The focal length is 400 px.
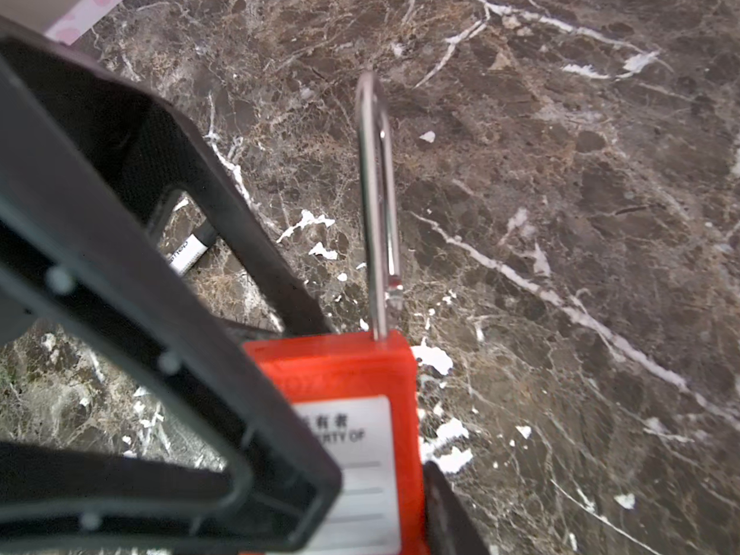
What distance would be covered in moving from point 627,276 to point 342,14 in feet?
0.956

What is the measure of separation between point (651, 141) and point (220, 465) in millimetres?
337

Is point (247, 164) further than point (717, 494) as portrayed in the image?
Yes

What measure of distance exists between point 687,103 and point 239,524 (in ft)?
1.091

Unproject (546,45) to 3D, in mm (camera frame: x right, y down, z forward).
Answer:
(126, -158, 298)

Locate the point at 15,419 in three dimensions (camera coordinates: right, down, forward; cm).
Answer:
(-28.3, 10.6, 29.3)

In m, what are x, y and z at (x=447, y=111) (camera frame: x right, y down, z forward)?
(0.056, -0.116, 0.298)

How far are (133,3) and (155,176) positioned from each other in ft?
1.462

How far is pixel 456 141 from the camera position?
290mm

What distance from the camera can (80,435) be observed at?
0.280 meters

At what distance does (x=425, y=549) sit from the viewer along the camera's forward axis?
8.4 cm

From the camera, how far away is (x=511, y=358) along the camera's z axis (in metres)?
0.248

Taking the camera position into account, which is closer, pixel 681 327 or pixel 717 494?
pixel 717 494

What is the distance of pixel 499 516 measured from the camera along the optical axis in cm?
22.9

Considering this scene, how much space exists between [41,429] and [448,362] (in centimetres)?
30.9

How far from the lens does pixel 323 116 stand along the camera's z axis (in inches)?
12.45

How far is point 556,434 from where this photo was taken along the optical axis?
234mm

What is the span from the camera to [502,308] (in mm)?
256

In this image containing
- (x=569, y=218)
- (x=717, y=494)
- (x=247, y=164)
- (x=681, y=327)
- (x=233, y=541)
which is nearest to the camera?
(x=233, y=541)

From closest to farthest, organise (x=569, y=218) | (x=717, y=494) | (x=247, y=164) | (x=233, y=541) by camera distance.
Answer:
(x=233, y=541), (x=717, y=494), (x=569, y=218), (x=247, y=164)

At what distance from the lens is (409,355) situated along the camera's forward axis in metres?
0.080

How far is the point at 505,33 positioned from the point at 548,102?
0.067 m

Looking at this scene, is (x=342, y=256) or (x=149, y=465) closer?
(x=149, y=465)
